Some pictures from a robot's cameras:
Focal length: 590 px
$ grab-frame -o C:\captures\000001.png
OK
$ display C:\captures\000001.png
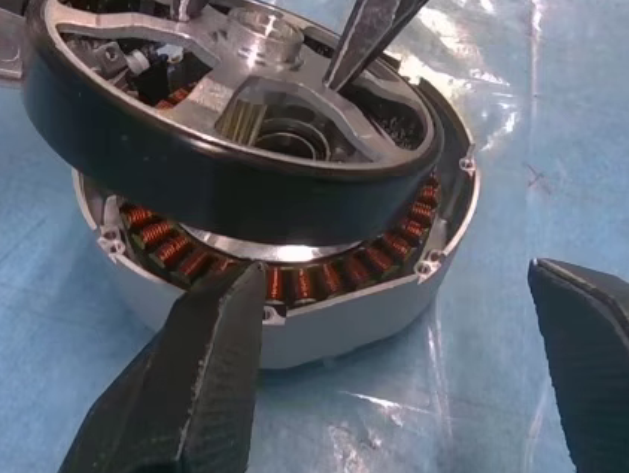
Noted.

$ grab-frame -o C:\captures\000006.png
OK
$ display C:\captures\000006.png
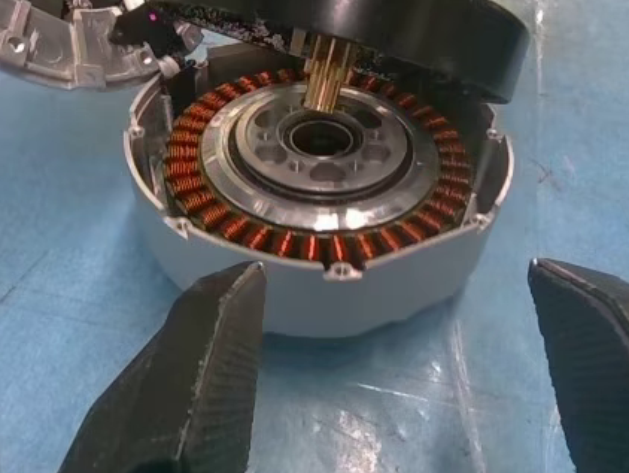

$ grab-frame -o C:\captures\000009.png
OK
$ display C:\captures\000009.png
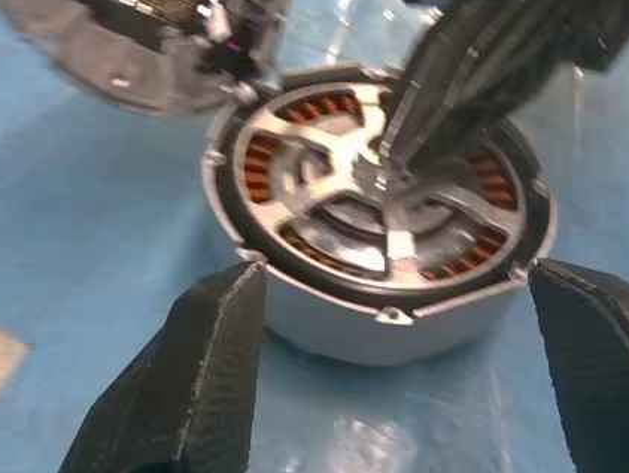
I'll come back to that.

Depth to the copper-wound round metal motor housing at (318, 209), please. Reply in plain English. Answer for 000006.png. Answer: About 0.134 meters from the camera.
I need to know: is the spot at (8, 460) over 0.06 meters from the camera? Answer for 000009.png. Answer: Yes.
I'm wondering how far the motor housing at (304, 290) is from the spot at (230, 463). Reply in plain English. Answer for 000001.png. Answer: Somewhere around 0.048 meters.
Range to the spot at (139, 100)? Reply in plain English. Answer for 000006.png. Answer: I'd say 0.139 meters.
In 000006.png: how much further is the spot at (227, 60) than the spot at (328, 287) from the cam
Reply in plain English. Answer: Close to 0.035 meters.
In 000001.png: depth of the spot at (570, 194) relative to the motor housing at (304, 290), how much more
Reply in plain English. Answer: About 0.056 meters.
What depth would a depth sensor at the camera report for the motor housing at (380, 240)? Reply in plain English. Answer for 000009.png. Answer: About 0.142 meters.
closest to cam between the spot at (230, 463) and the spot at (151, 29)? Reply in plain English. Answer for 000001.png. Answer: the spot at (230, 463)
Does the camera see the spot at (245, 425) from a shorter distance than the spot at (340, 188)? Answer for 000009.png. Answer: Yes.
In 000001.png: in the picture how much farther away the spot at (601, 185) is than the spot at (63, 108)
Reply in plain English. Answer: That's about 0.094 meters.
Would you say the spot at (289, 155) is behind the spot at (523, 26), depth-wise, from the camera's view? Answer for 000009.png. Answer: Yes.
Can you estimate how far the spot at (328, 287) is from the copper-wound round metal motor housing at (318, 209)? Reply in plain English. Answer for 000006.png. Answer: Around 0.020 meters.
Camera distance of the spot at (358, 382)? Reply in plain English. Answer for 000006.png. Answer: Close to 0.138 meters.
